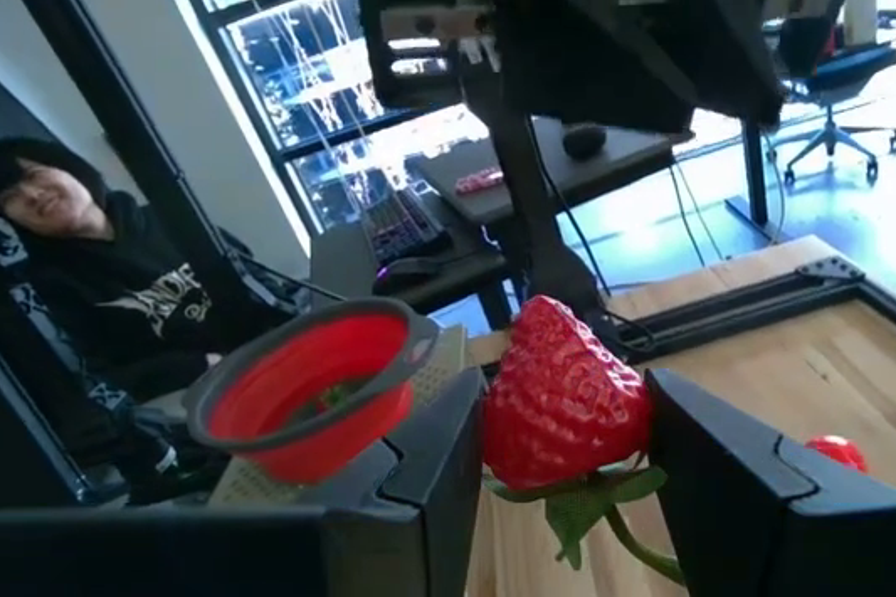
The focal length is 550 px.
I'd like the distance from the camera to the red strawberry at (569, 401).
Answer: About 9.1 cm.
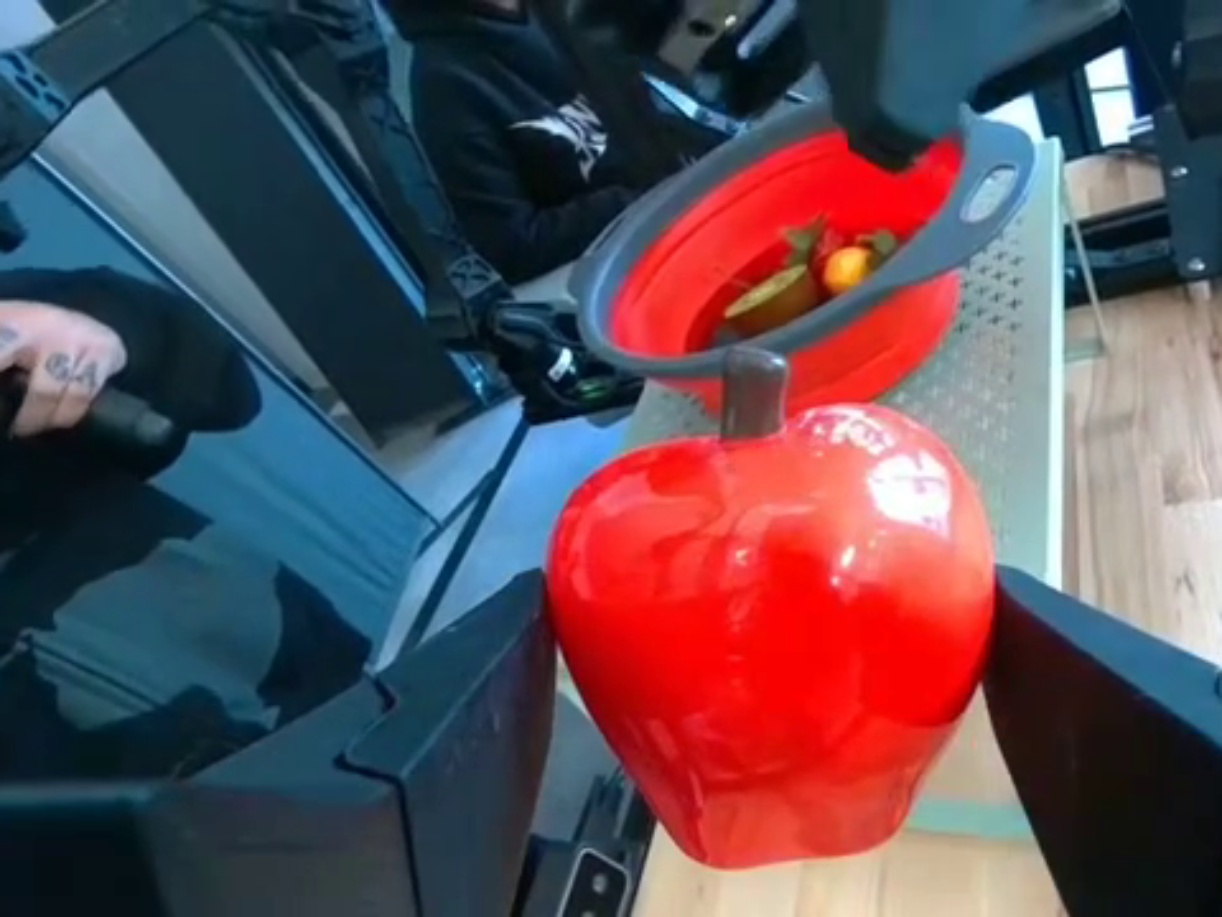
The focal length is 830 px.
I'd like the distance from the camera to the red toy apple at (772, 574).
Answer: About 8.4 cm.
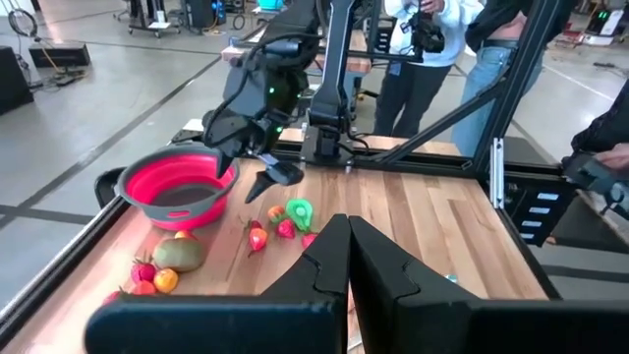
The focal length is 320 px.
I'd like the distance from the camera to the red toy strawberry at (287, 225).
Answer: About 55.2 cm.
